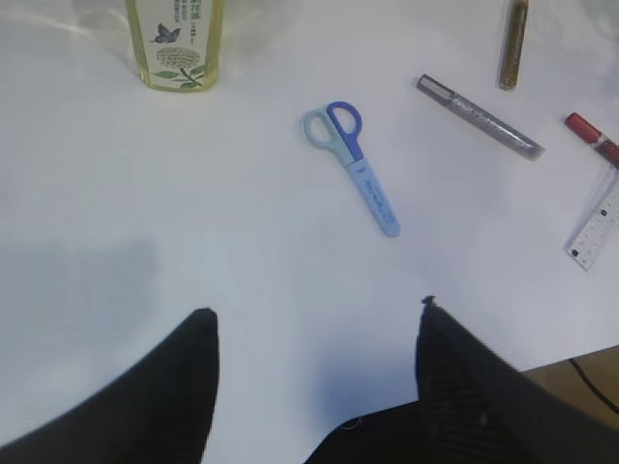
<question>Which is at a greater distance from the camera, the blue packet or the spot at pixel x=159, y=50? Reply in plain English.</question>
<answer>I can't answer that: there isn't a blue packet in the photo.</answer>
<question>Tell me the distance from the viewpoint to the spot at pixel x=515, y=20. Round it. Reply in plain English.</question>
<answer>It's roughly 47 centimeters from the lens.</answer>
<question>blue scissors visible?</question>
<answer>Yes</answer>
